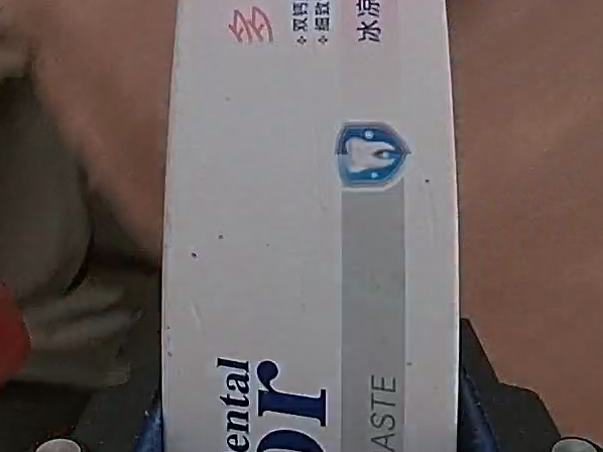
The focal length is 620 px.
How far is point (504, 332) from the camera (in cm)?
23.0
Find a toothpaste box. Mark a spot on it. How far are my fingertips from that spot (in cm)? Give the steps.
Where the fingertips would meet: pixel (322, 348), depth ≈ 12.9 cm
Toothpaste box: pixel (310, 252), depth ≈ 9.1 cm
Forward = object depth - fingertip depth = 9.1 - 12.9 = -3.8 cm
Right of the fingertips ≈ -0.2 cm
Down from the fingertips ≈ -2.5 cm
Distance = √(forward² + right² + down²) = √((-3.8)² + (-0.2)² + (-2.5)²) = 4.6 cm
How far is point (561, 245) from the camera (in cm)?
22.9
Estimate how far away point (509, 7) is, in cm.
25.4
